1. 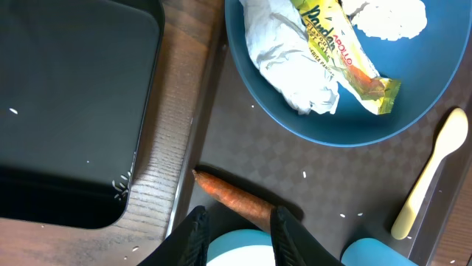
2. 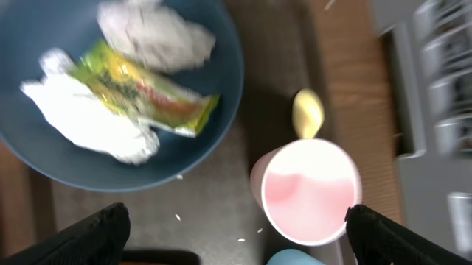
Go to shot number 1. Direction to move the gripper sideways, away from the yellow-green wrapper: left.
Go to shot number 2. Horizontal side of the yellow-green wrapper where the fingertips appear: right
